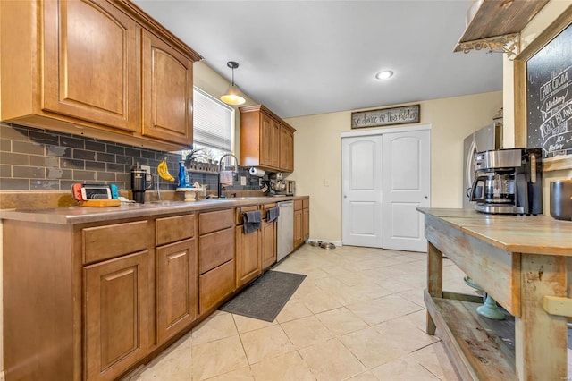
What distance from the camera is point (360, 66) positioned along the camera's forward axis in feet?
8.99

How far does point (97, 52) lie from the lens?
134 centimetres

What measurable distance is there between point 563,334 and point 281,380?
3.84ft

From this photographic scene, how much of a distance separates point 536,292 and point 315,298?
1.78m

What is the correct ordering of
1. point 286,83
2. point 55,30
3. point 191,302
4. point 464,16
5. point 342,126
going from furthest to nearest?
point 342,126 > point 286,83 > point 464,16 > point 191,302 > point 55,30

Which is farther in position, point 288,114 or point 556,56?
point 288,114

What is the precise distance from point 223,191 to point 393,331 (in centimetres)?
227

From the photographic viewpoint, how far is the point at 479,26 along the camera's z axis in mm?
1353

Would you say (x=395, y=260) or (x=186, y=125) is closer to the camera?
(x=186, y=125)

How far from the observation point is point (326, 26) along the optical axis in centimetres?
206

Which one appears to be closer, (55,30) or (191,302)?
(55,30)

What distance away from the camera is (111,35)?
1412 millimetres

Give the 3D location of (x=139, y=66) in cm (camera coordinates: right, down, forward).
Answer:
(-101, -85, 159)

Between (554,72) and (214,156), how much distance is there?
2.88 metres

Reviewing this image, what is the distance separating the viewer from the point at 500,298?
69 centimetres

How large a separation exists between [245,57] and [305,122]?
85.0 inches

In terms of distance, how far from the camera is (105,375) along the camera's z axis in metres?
1.07

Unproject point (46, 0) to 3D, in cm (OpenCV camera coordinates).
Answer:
(-117, -93, 113)

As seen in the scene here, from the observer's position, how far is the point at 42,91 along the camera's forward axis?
3.68 feet

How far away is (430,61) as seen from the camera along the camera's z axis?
262cm

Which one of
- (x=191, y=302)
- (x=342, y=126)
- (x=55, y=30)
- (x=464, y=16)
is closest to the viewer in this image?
(x=55, y=30)

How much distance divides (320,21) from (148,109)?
1.59m

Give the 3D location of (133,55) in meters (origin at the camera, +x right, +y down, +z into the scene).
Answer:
(-1.02, -0.91, 1.55)
